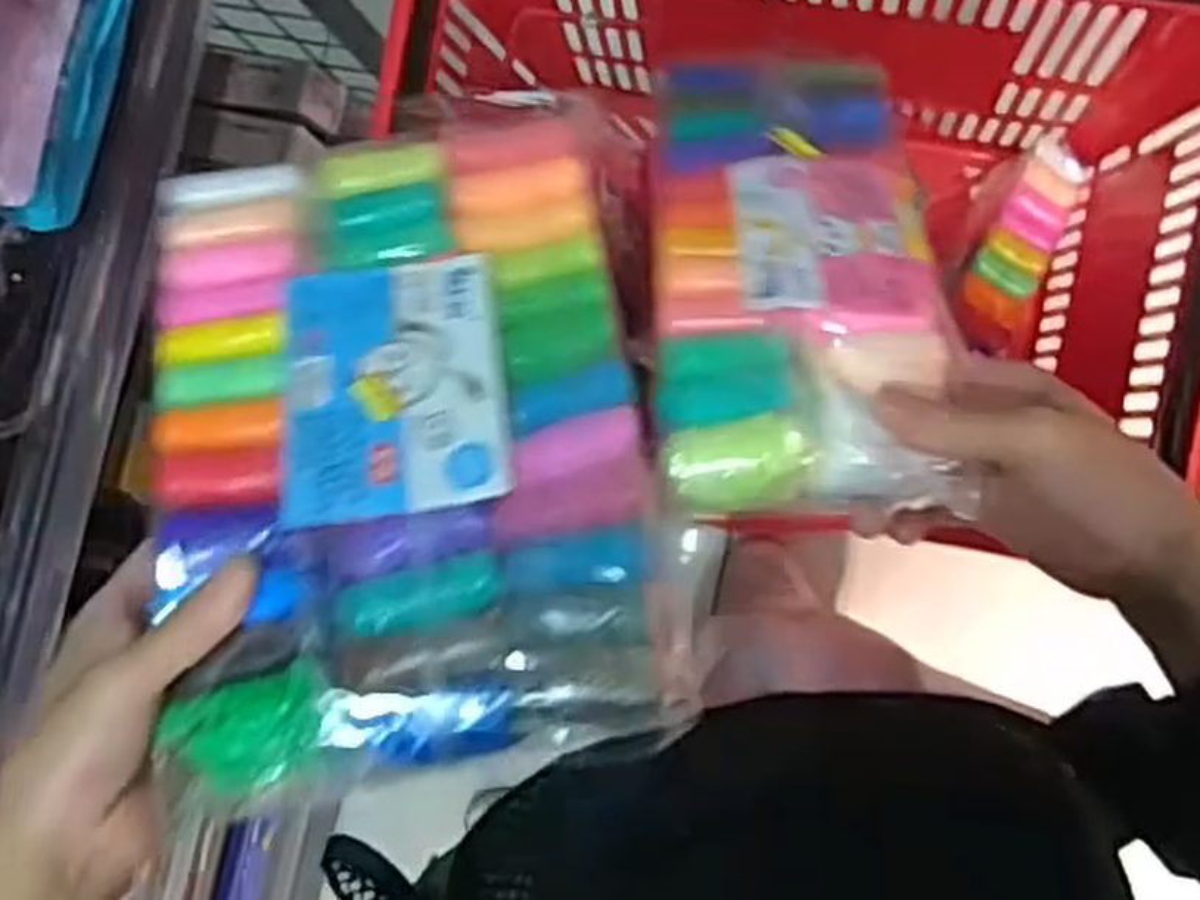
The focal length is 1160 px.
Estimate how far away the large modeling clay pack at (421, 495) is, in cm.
44.9
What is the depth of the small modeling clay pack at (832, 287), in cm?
50.0
